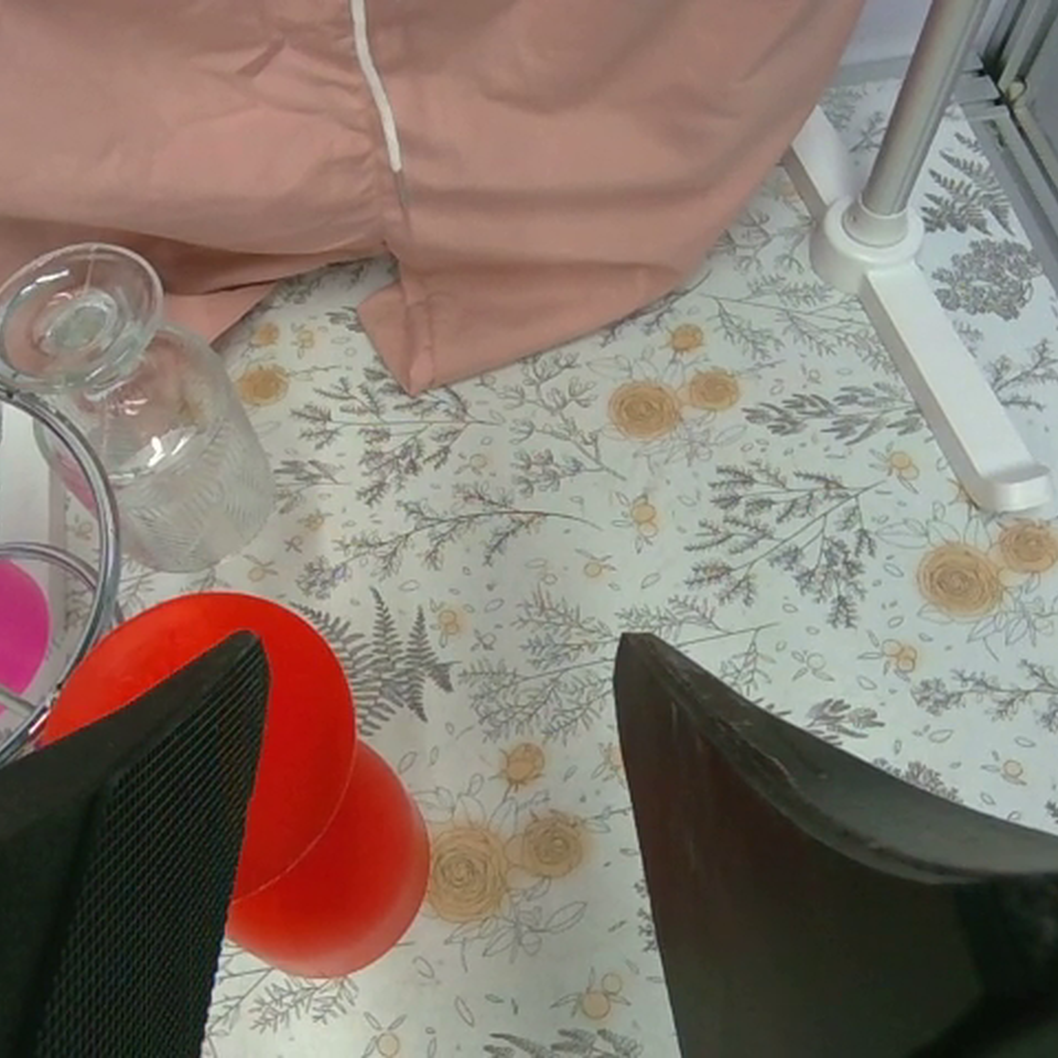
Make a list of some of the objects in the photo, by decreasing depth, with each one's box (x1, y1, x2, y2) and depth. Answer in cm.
- white garment rack: [785, 0, 1054, 511]; 53.3 cm
- red plastic cup: [42, 593, 428, 976]; 26.1 cm

